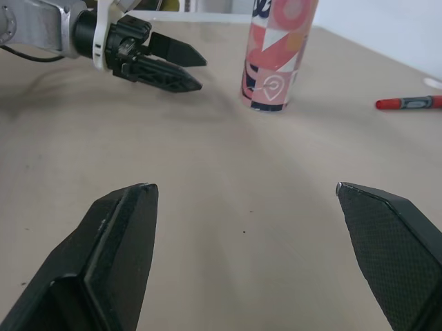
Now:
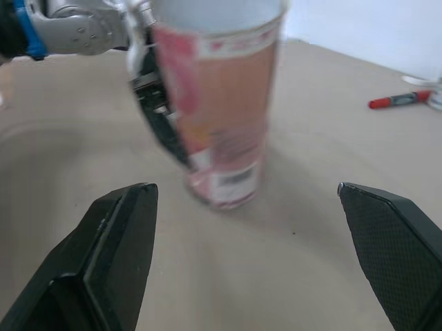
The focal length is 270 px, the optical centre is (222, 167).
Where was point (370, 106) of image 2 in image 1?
[377, 107]
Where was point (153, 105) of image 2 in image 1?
moved
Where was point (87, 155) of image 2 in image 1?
[51, 121]
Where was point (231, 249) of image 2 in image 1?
[165, 242]
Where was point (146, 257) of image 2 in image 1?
on the gripper
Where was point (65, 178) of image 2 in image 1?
[19, 143]
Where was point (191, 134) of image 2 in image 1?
moved
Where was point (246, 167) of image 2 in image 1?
moved
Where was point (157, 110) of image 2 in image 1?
moved
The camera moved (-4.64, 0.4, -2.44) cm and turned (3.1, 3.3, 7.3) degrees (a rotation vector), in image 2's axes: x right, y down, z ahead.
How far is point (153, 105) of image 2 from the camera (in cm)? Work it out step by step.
Same point in image 1: it moved, so can't triangulate
Estimated depth ~ 21.4 cm
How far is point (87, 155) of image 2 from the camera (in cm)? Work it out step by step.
Same point in image 1: (51, 121)
Lens distortion: small
Corrected for the turn = (51, 121) rotated by (-3.1, -3.3, -7.3) degrees = (26, 158)
Shift in x = 26 - 87 = -61 px
Pixels from centre = 26 - 222 = -196 px
Depth = (focal length * move right - pixels from centre * move ahead) / shift = (270 * (-4.64) - (-196) * (-2.44)) / (-61) = (-1252.8 - 478.24) / (-61) = -1731.04 / (-61) = 28.4 cm
